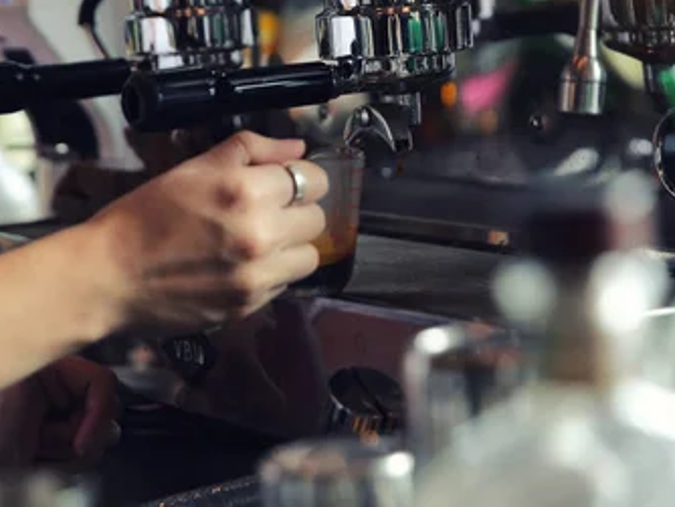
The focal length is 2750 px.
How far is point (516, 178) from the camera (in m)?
1.84
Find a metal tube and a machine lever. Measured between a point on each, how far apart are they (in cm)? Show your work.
Metal tube: pixel (587, 41), depth ≈ 148.7 cm
Machine lever: pixel (223, 93), depth ≈ 156.9 cm
Gap across the image ≈ 20.4 cm
Depth gap = 156.9 - 148.7 = 8.2 cm
Straight-line distance = √(gap across the image² + depth gap²) = √(20.4² + 8.2²) = 22.0 cm
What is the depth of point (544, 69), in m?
1.80
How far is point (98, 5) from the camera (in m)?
2.16
